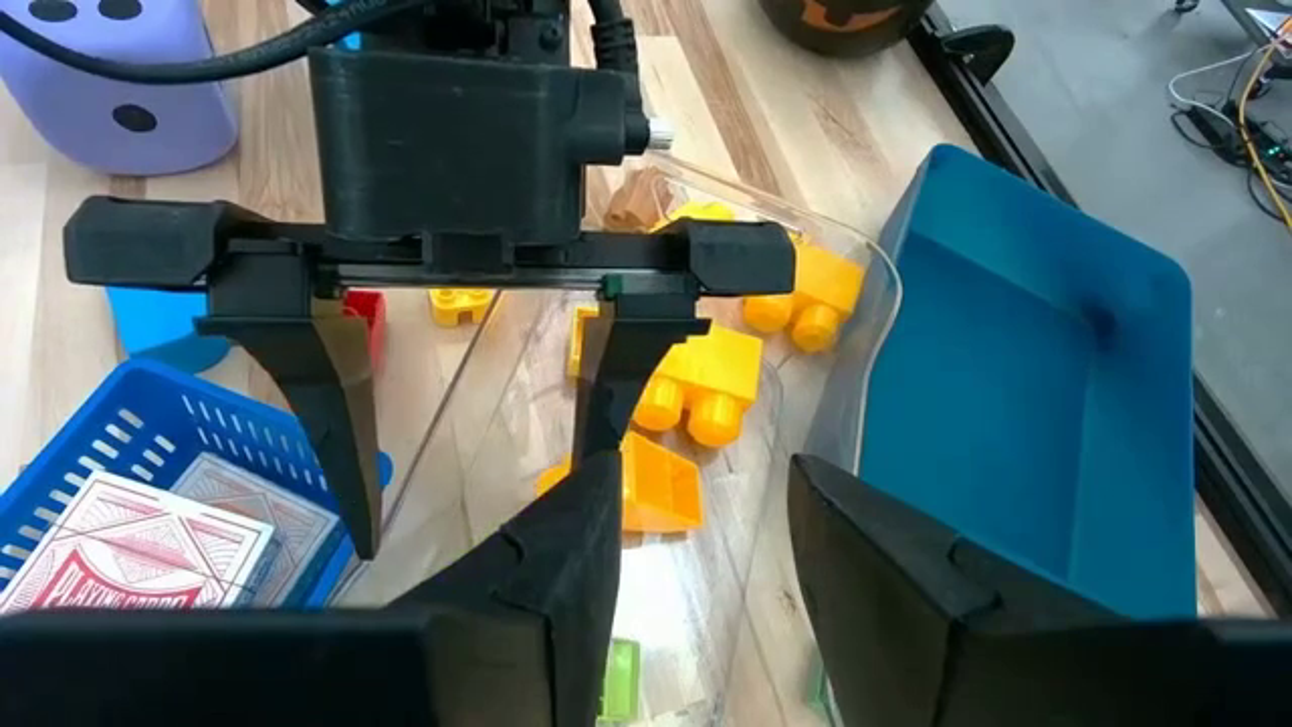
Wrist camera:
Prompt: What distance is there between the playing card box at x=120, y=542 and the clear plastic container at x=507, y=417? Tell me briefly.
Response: Estimated: 16.4 cm.

